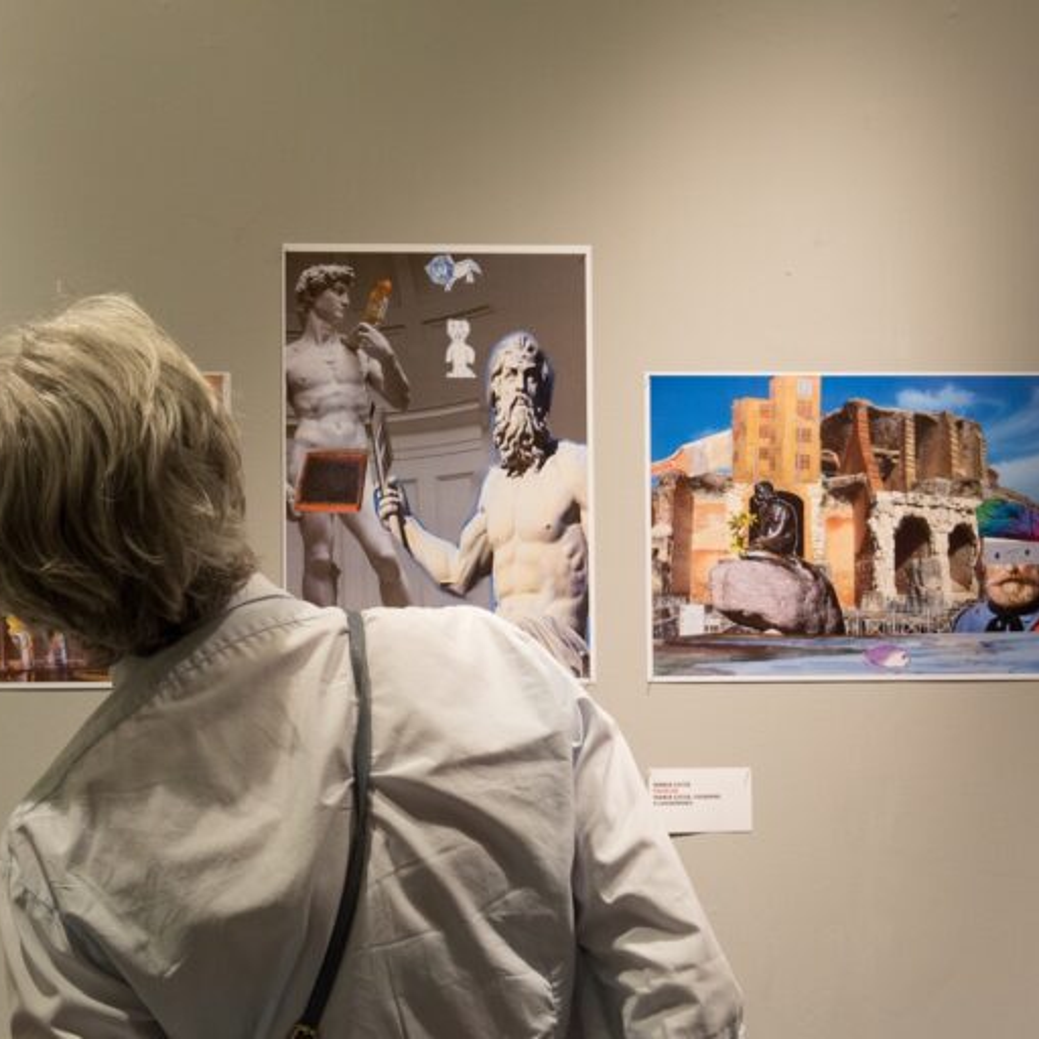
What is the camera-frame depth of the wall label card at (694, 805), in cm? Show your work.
Edges: (652, 802), (753, 800)
Real span across the line of sight: about 13.1 cm
Span in the image = sqrt((753 - 652)^2 + (802 - 800)^2) = 101 px
Focal length: about 1190 px
Depth = focal length * real span / span in the image = 1190 * 13.1 / 101 = 154.3 cm
